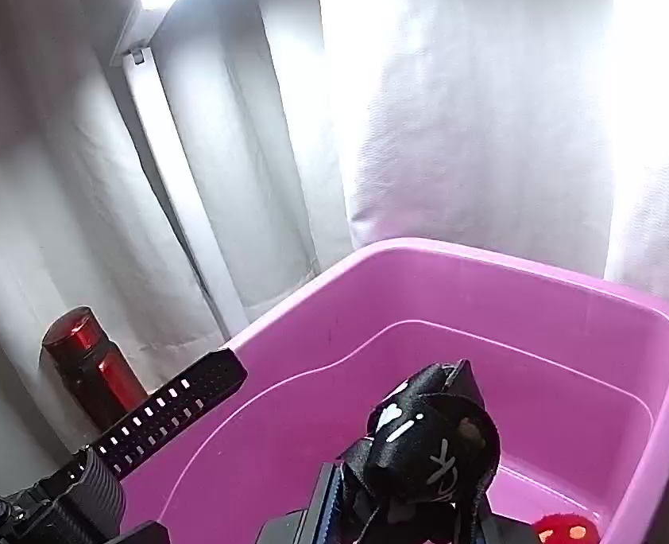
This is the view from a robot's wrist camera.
[request] Need depth of the tub @ (554, 281) from the camera.
[reply] ~277mm.
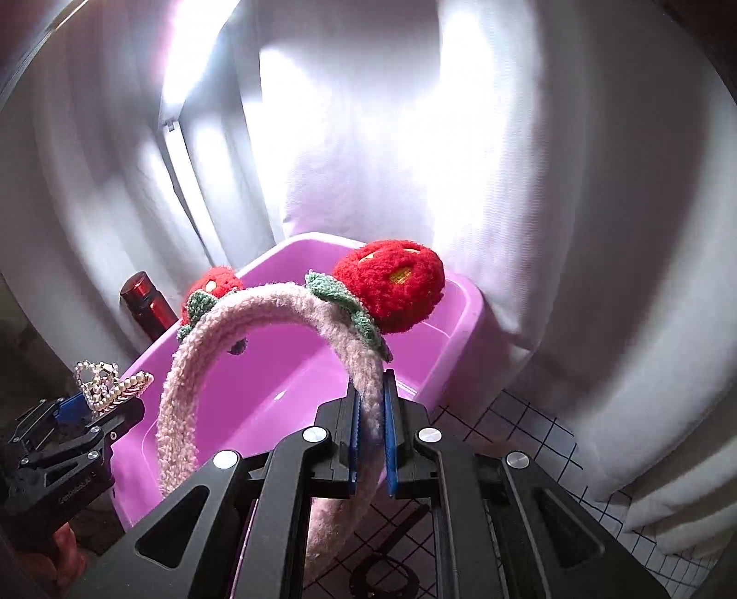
[request] Need depth of the spot at pixel (473, 156) from the camera.
[reply] ~160mm.
